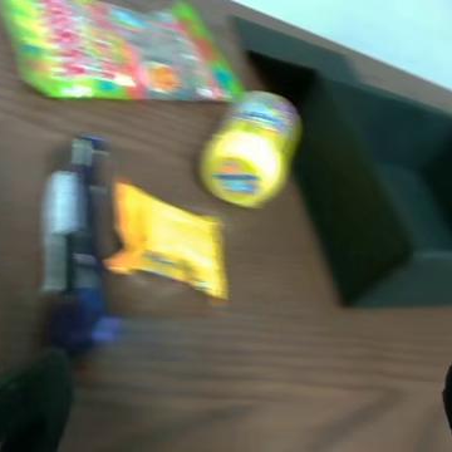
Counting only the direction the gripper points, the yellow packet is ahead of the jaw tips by 0.133 meters.
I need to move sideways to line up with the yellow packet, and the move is 0.046 meters left.
